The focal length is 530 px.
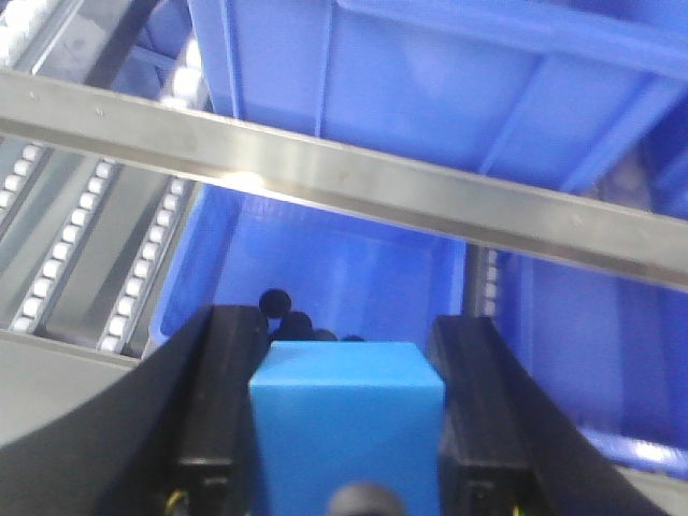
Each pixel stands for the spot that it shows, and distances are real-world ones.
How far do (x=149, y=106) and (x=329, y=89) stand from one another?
0.150 m

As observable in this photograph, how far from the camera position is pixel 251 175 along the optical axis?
487 millimetres

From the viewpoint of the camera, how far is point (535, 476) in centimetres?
7.1

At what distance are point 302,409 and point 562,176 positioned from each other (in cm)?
38.7

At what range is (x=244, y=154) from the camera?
0.458m

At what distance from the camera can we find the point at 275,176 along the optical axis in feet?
1.565

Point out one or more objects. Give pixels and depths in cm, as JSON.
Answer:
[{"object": "shelf", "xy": [323, 177], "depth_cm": 46.3}, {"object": "blue block", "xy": [347, 429], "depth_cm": 9.4}]

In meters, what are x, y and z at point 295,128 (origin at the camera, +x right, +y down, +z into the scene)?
(-0.030, -0.086, 0.434)

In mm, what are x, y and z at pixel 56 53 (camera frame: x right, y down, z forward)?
(-222, -145, 431)

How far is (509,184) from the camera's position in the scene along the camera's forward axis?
424 mm

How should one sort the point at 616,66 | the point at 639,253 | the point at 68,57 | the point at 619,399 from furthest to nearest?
the point at 619,399, the point at 639,253, the point at 68,57, the point at 616,66

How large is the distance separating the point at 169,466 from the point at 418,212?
414 mm

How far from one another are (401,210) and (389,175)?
4.7 centimetres

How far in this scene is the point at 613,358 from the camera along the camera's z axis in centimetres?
91.9

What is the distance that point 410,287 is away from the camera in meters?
0.906

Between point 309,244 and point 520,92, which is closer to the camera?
point 520,92

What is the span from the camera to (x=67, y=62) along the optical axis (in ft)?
1.404

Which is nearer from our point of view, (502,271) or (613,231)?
(613,231)
